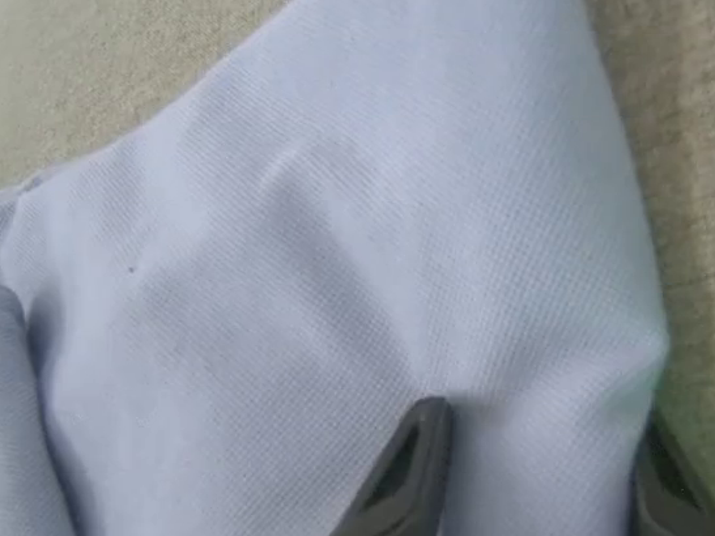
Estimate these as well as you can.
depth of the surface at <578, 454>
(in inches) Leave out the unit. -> 3.4
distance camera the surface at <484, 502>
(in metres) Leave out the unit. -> 0.092
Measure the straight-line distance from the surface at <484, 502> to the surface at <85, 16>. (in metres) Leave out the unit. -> 0.263
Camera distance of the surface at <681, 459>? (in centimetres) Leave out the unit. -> 8.0
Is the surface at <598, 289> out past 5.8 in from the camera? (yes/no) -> No
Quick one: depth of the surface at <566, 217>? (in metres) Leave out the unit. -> 0.090
